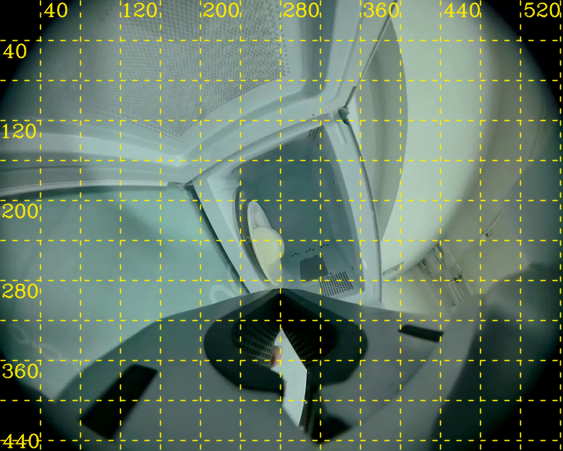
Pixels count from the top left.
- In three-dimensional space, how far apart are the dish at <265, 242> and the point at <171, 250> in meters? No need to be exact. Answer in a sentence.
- As the crow flies, the dish at <265, 242> to the point at <171, 250> is 0.15 meters.
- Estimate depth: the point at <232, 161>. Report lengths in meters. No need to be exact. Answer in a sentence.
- The point at <232, 161> appears at a camera distance of 0.16 meters.
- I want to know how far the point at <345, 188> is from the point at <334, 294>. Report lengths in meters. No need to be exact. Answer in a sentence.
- The estimated distance from the point at <334, 294> to the point at <345, 188> is 0.20 meters.
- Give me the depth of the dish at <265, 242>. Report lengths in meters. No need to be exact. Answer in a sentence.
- The dish at <265, 242> has a depth from the camera of 0.23 meters.
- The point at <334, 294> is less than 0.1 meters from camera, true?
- nope
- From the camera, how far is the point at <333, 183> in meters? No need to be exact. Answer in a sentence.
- The picture puts the point at <333, 183> at a depth of 0.28 meters.
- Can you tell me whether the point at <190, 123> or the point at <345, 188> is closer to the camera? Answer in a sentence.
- In this photo, of the point at <190, 123> and the point at <345, 188>, the one closer to the camera is the point at <190, 123>.
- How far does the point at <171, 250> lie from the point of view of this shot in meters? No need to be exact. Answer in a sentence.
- The distance between the lens and the point at <171, 250> is 0.14 meters.
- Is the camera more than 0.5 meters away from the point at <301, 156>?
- nope
